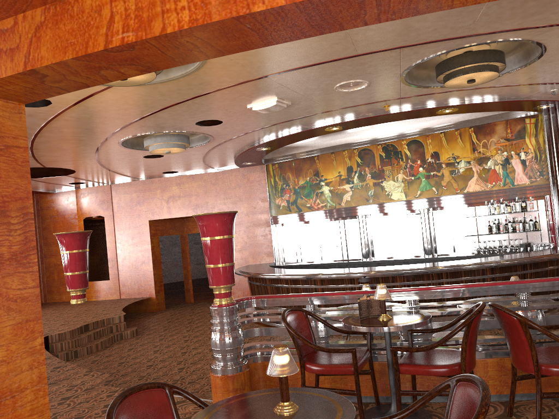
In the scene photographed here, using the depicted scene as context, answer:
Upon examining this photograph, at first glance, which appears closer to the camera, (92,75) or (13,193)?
(92,75)

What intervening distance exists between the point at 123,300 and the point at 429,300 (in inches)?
329

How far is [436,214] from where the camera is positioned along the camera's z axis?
10.4 metres

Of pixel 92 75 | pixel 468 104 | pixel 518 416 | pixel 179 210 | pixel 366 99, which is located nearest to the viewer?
pixel 92 75

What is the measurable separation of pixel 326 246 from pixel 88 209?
6.77 metres

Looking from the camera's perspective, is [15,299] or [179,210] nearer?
[15,299]

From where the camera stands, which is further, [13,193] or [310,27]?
[13,193]

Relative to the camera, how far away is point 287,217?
12037 mm

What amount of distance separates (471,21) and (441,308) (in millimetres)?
4569

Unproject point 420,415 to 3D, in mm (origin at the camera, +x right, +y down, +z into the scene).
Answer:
(1008, 1427, 3456)

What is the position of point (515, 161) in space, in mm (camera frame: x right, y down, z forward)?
(4547, -1052, 9344)

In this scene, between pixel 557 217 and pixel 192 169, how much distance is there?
27.0 ft

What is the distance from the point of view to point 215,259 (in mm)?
3938

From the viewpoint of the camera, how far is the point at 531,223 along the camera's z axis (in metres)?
9.21

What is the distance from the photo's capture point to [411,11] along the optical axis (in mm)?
1481

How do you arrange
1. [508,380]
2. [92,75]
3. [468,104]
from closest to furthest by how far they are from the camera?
[92,75], [508,380], [468,104]

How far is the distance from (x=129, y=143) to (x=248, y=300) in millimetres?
5647

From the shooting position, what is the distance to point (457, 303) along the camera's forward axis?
3727mm

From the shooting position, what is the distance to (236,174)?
493 inches

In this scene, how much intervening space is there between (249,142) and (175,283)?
13.3m

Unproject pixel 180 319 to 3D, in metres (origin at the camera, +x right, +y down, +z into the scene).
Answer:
(-2.28, 2.40, 11.19)

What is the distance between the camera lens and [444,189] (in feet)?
33.0

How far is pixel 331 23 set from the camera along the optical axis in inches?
59.4
